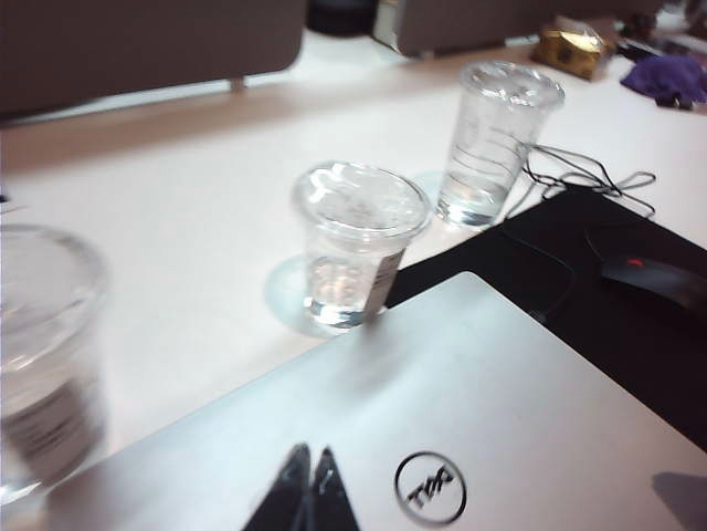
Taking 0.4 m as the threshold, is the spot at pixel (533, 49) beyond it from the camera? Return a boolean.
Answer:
true
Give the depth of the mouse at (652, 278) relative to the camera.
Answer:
Its depth is about 0.454 m.
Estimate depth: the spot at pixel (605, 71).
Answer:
Roughly 1.041 m from the viewpoint.
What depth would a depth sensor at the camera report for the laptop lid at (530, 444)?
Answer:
0.306 m or so.
